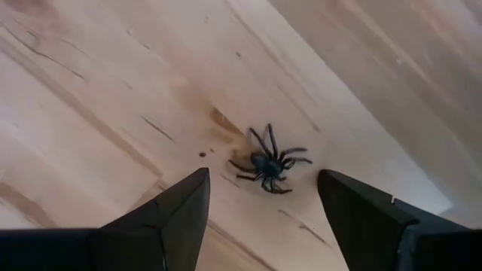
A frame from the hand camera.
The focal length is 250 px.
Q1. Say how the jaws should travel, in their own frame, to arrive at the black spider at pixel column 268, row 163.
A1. 0.000 m to the left, 0.004 m up and 0.004 m forward in the hand's frame.

